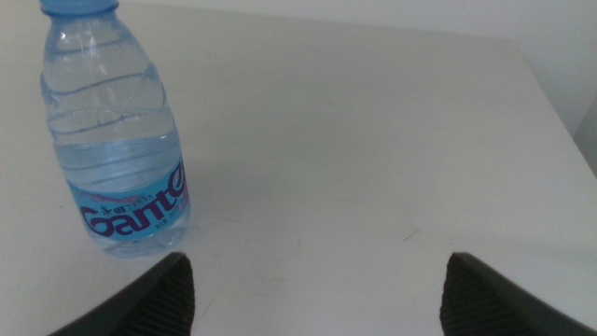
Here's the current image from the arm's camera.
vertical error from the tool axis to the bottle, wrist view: Up: 0.8 inches
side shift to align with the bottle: Left: 3.9 inches
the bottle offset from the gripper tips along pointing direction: 4.0 inches
